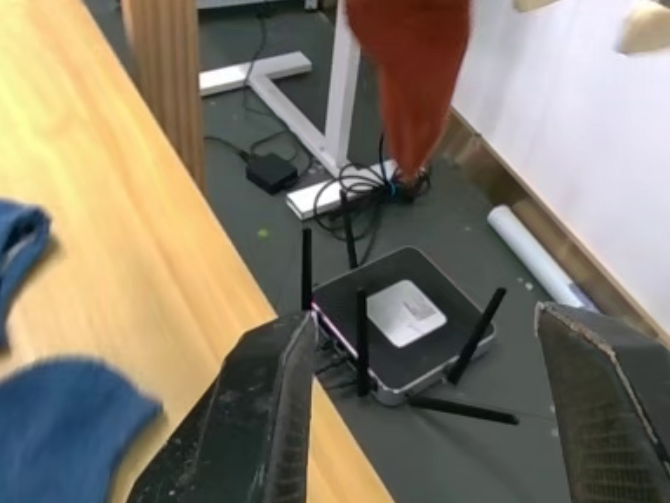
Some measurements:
> How much farther off is the spot at 47,2 than the spot at 112,390? A rough figure will do.
0.25 m
> quick check: the spot at 449,324 or the spot at 305,147 closer to cam?
The spot at 449,324
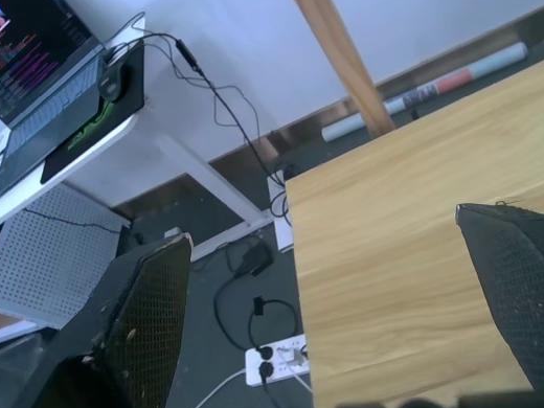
> How much farther off is the spot at 2,261 than the spot at 434,151? A rough figure will do.
0.79 m
